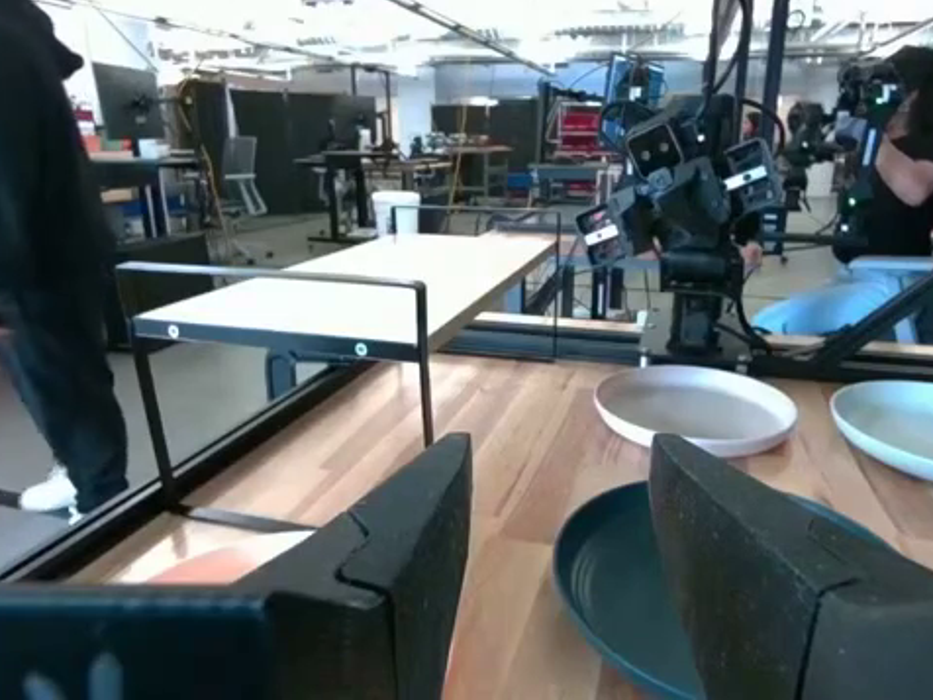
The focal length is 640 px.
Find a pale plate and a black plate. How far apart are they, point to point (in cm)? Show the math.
Pale plate: at (714, 406), depth ≈ 64.0 cm
Black plate: at (606, 563), depth ≈ 38.4 cm
Difference in the image plane ≈ 16.4 cm
Depth difference = 64.0 − 38.4 = 25.6 cm
Distance = √(difference in the image plane² + depth difference²) = √(16.4² + 25.6²) = 30.4 cm
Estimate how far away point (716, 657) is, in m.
0.08
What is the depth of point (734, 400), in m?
0.66
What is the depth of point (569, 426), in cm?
60.1
